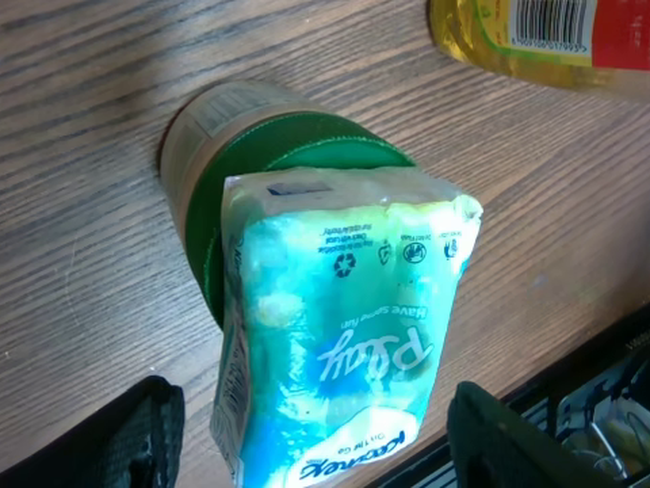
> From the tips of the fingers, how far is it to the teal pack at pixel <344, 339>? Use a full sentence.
From the fingertips, the distance to the teal pack at pixel <344, 339> comes to 0.019 m.
